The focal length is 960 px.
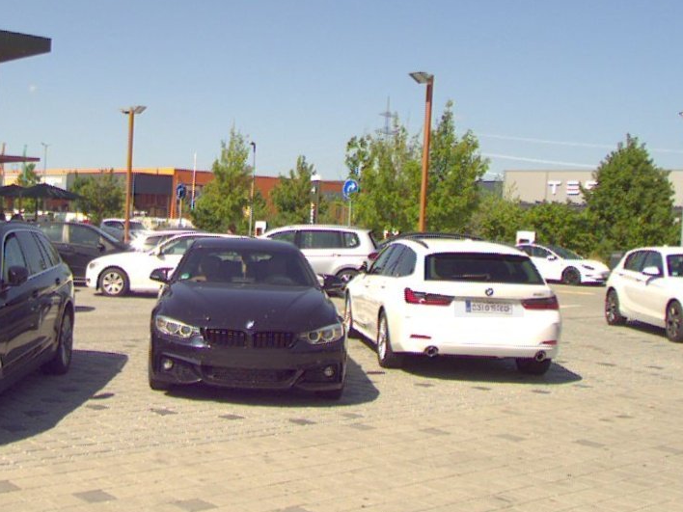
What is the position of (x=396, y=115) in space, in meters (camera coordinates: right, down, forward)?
(1.60, -4.27, 31.21)

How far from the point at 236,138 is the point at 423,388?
28.1 m

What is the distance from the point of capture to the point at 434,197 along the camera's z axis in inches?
1153

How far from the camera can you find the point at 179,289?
28.9 ft

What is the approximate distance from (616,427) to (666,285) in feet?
29.9

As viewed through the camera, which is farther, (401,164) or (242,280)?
(401,164)

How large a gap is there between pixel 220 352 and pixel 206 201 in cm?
2902

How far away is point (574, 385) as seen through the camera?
1062 centimetres

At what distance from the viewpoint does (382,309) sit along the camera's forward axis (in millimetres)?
11607

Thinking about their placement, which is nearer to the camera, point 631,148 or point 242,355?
point 242,355

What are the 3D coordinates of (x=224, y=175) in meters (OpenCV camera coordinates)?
(-4.45, -3.00, 36.55)

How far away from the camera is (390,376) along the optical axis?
10297mm

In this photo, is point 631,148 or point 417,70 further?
point 631,148

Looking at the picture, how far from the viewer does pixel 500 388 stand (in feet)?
33.2

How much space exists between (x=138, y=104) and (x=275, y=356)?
2986cm

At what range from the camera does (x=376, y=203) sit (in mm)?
30948

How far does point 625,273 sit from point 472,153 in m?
11.5

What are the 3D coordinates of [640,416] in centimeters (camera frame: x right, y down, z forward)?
(252, 135, 920)

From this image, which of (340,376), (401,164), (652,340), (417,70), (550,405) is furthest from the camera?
(401,164)

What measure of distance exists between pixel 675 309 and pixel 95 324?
9.06 metres

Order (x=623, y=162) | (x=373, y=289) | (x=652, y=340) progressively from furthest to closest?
(x=623, y=162) → (x=652, y=340) → (x=373, y=289)

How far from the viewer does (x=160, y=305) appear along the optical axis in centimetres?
854

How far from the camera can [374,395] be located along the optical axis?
30.1ft
